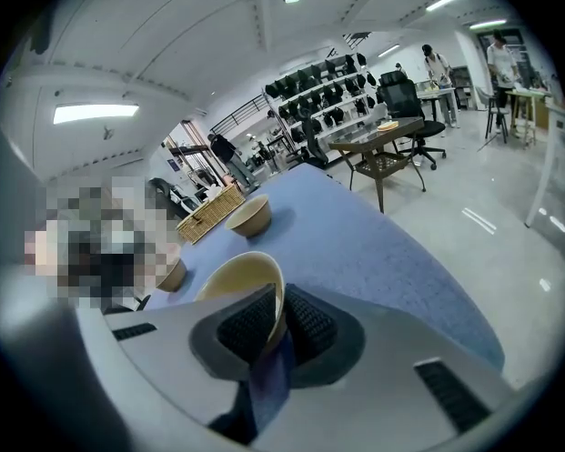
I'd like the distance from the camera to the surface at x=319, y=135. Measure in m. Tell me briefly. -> It's about 2.183 metres away.
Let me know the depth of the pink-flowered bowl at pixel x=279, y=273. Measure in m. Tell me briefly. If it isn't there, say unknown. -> unknown
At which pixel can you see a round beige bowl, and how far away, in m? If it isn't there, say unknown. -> x=229, y=277, 0.147 metres
